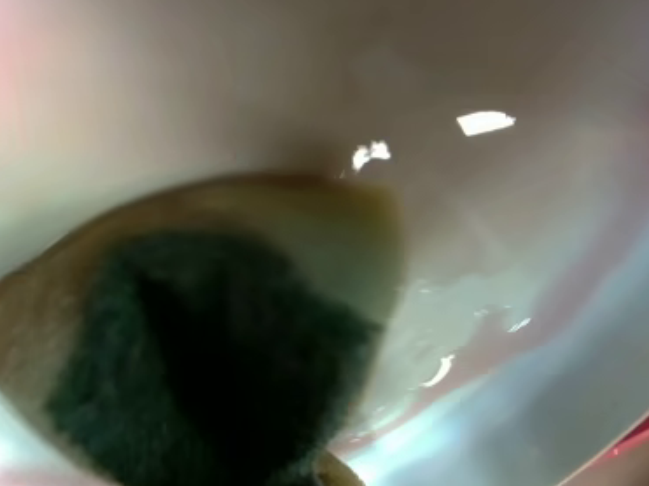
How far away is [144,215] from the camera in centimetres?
7.2

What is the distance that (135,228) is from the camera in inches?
2.83

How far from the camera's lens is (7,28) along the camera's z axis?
0.050 metres

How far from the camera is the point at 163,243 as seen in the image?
0.240ft
